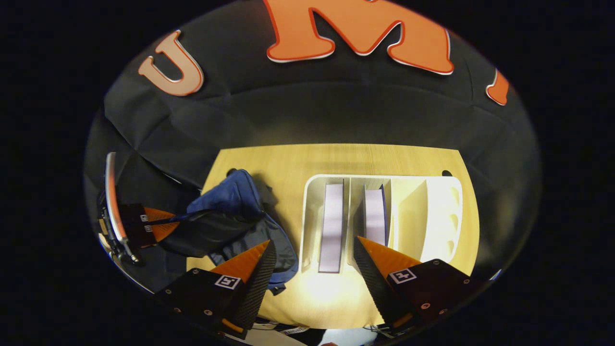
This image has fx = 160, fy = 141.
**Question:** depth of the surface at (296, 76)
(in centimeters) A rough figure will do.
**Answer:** 25

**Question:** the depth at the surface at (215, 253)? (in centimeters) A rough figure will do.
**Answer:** 37

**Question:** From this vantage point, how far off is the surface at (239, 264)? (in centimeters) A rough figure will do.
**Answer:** 9

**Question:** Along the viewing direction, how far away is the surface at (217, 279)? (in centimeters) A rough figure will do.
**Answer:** 6

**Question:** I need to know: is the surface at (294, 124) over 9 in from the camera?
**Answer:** Yes.

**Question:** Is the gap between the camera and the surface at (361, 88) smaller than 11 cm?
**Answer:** No.

